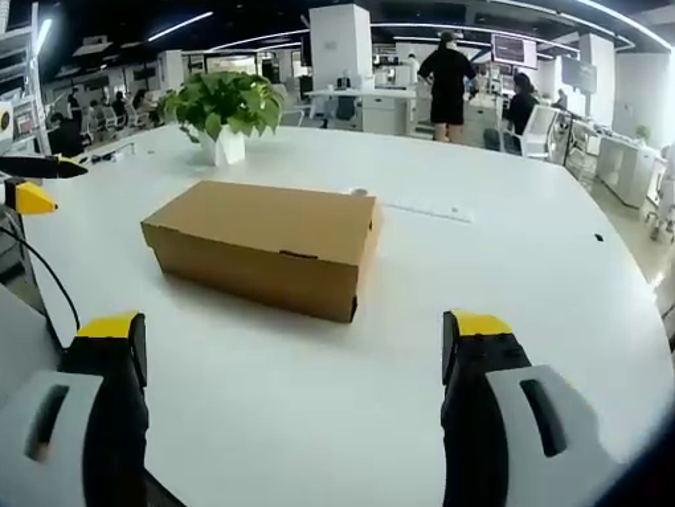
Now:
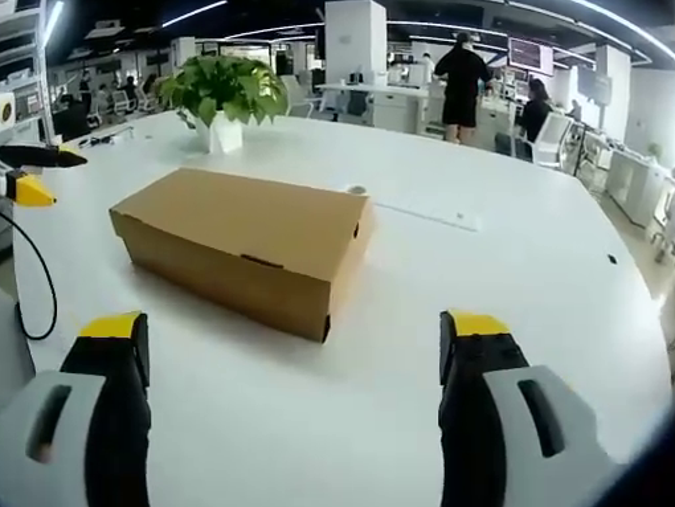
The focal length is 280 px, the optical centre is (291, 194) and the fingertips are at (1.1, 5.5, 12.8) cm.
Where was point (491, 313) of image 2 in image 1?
[493, 312]
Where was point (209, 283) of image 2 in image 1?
[240, 281]
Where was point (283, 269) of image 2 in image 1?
[318, 259]
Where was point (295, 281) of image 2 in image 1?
[327, 269]
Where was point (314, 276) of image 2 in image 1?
[346, 262]
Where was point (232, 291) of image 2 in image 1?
[265, 286]
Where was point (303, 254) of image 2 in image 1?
[330, 248]
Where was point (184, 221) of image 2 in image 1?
[219, 228]
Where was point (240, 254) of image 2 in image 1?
[279, 251]
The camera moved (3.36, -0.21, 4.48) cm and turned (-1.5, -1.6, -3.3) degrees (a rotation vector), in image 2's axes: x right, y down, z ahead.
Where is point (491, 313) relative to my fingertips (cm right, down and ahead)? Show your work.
Same point in image 1: (493, 312)
Lens distortion: too large to triangulate
Depth by eye ≈ 24.3 cm
Right of the camera ≈ 23.4 cm
Down from the camera ≈ 13.9 cm
Offset = (right, down, depth) - fingertips = (23.4, 13.9, 24.3) - (1.1, 5.5, 12.8) = (22.3, 8.4, 11.5) cm
Between the fingers? no
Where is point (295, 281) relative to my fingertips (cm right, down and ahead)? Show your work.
Same point in image 1: (327, 269)
Lens distortion: small
With the camera's turn undone = (327, 269) rotated by (1.5, 1.6, 3.3) degrees = (331, 264)
Disparity in x = 331 - 295 = 36 px
Pixels from centre = 331 - 291 = 40 px
Depth = (focal length × move right - pixels from centre × move ahead) / disparity = (280 × 3.36 - 40 × 4.48) / 36 = (940.8 - 179.2) / 36 = 761.6 / 36 = 21.2 cm
Right of the camera ≈ 0.3 cm
Down from the camera ≈ 6.8 cm
Offset = (right, down, depth) - fingertips = (0.3, 6.8, 21.2) - (1.1, 5.5, 12.8) = (-0.8, 1.3, 8.4) cm
Between the fingers? no
